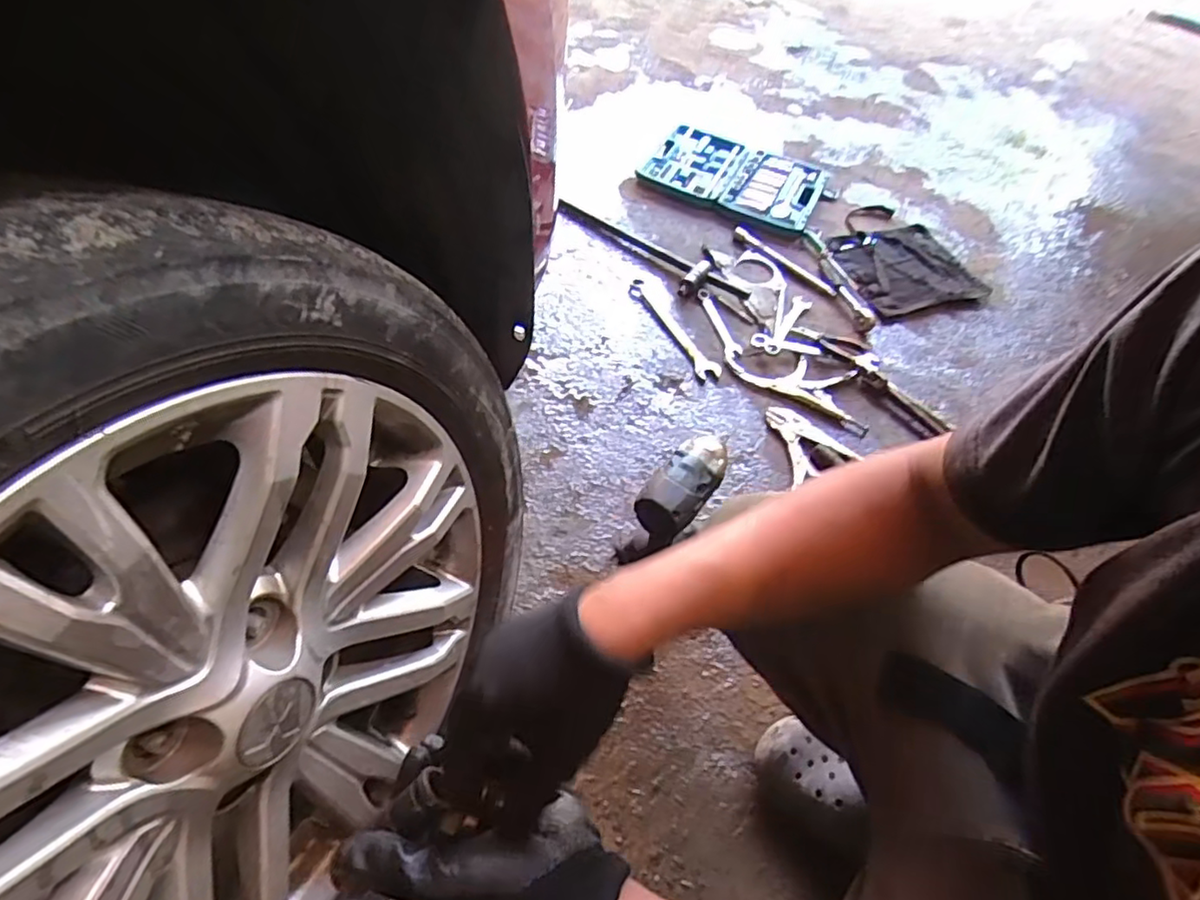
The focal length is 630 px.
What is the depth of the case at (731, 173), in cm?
138.0
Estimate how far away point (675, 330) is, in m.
1.136
